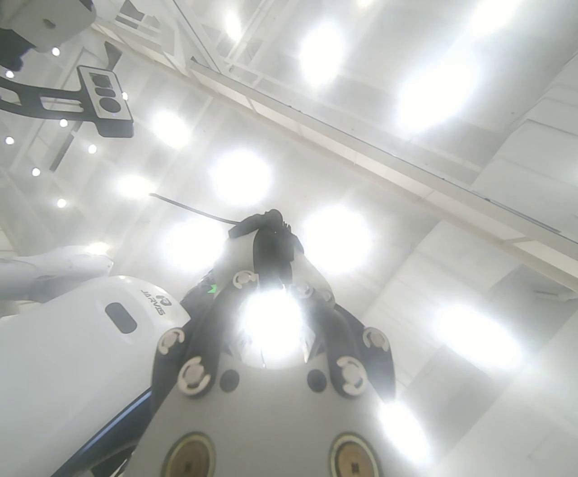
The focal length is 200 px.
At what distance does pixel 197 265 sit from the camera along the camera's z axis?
3348 mm

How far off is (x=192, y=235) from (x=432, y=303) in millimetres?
3513

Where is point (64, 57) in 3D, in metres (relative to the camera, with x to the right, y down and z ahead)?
(-4.444, -3.735, 4.196)

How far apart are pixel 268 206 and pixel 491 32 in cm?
304.9

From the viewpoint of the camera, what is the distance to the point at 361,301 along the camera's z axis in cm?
275.6

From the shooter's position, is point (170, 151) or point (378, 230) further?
point (170, 151)

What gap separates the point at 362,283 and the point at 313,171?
1768 millimetres

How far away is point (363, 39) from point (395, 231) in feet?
8.478

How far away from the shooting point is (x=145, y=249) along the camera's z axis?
3668mm

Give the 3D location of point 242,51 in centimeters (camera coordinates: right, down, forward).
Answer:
(-50.6, -262.1, 284.8)

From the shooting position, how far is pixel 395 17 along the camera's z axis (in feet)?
8.512

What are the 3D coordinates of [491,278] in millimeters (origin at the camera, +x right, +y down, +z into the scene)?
(2218, 432, 2100)

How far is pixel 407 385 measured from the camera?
2368 mm

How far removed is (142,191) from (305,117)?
10.720 feet

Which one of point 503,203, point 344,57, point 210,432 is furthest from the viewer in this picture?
point 344,57

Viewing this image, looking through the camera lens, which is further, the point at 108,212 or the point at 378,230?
the point at 108,212

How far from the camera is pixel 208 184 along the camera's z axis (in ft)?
10.957

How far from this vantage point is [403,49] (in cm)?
252.0

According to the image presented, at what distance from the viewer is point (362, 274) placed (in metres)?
2.789

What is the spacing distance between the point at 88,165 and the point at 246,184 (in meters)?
3.847

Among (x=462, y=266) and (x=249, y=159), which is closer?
(x=462, y=266)

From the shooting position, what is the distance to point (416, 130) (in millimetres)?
2318

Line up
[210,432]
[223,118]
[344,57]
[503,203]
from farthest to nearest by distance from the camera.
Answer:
[223,118] > [344,57] > [503,203] > [210,432]
